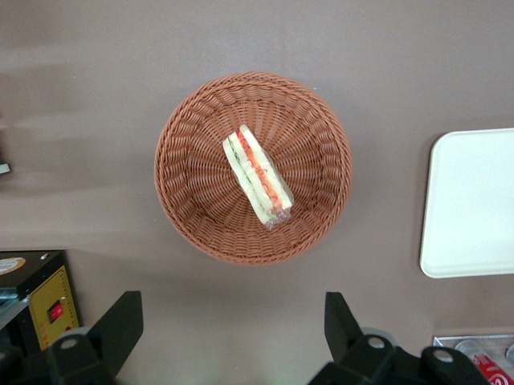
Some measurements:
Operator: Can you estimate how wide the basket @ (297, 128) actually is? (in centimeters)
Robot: 28.9 cm.
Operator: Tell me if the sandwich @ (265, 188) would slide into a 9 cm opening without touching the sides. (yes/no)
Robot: Yes.
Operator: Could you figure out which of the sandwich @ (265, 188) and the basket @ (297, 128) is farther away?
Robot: The basket.
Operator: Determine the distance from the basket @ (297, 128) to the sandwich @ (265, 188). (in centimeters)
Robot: 12.6 cm.
